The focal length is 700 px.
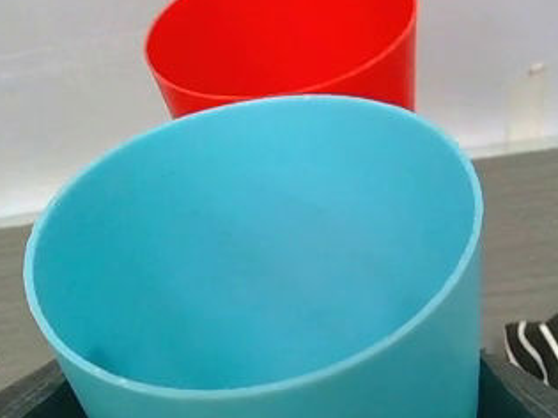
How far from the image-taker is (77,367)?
0.094 m

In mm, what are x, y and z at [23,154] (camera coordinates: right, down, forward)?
(-158, -33, 439)

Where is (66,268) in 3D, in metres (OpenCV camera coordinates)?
(-0.037, 0.010, 0.120)

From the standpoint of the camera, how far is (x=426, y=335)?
8.9cm

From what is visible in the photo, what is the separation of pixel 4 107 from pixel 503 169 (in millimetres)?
290

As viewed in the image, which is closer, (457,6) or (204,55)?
(204,55)

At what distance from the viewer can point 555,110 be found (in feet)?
1.368

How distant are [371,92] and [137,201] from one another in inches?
3.42

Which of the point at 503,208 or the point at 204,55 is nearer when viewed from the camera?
the point at 204,55

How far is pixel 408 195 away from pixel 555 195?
0.268m

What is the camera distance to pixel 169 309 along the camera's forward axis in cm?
14.4

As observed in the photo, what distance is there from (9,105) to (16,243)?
0.268 ft

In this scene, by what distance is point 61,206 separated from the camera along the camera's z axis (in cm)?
12.2

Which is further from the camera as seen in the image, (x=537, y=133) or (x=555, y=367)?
(x=537, y=133)

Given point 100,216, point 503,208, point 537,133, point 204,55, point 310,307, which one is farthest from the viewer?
point 537,133

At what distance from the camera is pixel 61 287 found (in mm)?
117

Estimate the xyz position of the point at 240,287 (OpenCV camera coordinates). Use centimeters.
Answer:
(-0.8, 1.7, 15.1)

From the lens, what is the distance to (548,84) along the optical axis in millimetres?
407

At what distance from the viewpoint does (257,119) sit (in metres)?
0.138

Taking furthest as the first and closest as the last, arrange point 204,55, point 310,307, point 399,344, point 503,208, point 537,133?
point 537,133 > point 503,208 > point 204,55 > point 310,307 > point 399,344

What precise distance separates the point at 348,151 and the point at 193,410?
0.221ft

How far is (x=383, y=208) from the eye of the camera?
13.7 centimetres

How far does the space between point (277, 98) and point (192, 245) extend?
0.034m
